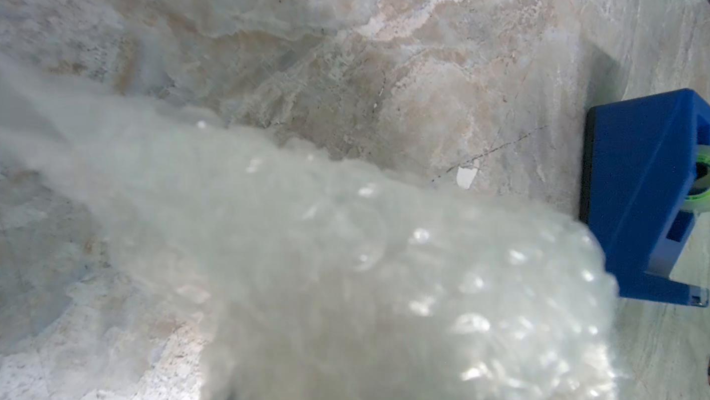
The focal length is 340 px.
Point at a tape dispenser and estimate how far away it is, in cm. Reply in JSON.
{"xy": [643, 198], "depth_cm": 25.9}
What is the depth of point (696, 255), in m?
0.431
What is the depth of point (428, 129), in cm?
20.5
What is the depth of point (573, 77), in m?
0.288
